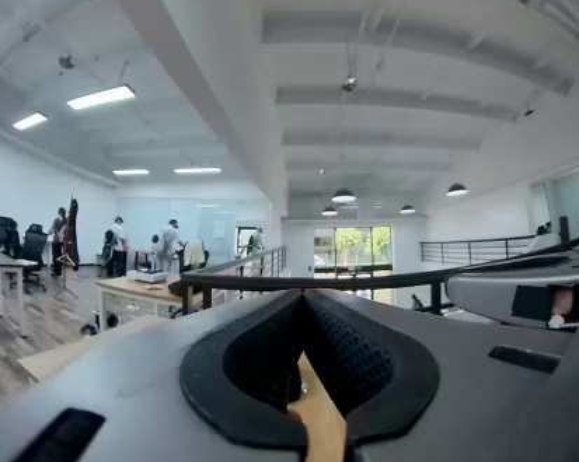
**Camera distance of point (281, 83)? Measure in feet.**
~10.1 ft.

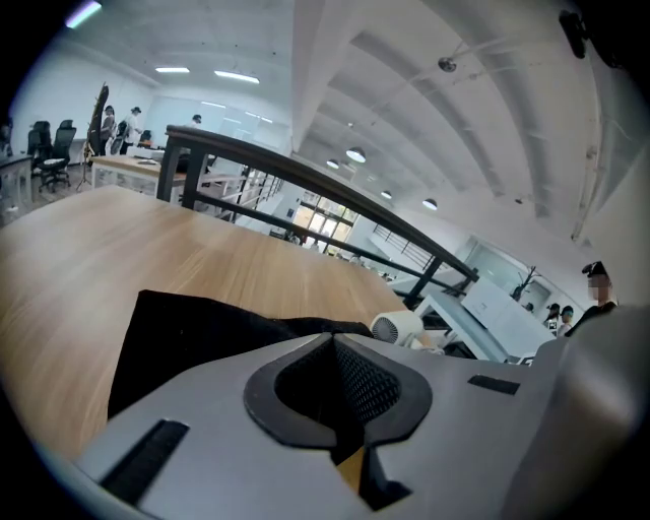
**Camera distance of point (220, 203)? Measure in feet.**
~1.6 ft.

